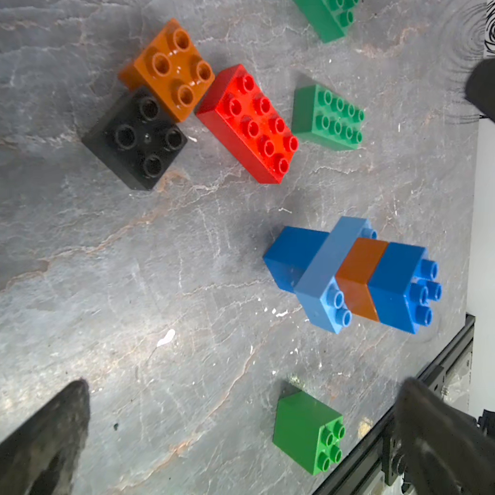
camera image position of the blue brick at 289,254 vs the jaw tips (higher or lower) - higher
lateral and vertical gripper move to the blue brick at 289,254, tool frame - right 3.3 centimeters, then down 3.4 centimeters
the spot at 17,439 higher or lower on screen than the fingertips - lower
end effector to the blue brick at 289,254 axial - 11.8 centimeters
